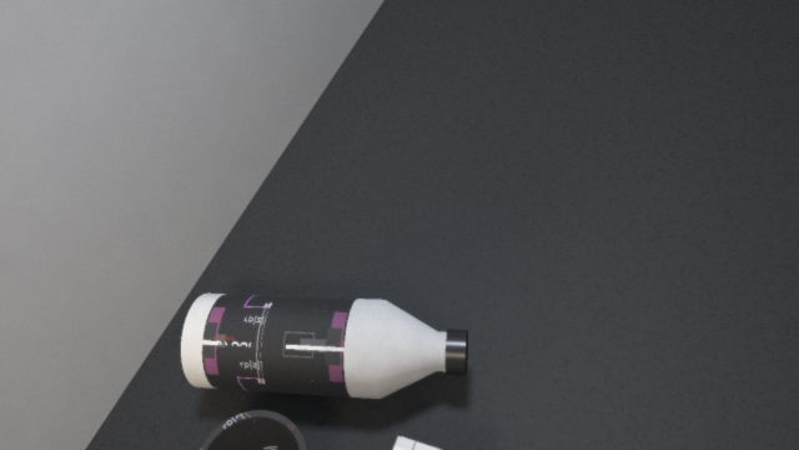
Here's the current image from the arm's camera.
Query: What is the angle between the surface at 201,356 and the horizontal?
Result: Approximately 46 degrees.
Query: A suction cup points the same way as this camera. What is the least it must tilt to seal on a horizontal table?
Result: Approximately 38 degrees.
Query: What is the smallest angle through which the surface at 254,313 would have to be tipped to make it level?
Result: Approximately 10 degrees.
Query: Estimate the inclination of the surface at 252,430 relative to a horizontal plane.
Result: Approximately 84 degrees.
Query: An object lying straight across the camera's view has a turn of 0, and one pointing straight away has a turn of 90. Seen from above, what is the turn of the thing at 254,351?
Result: Approximately 7 degrees.
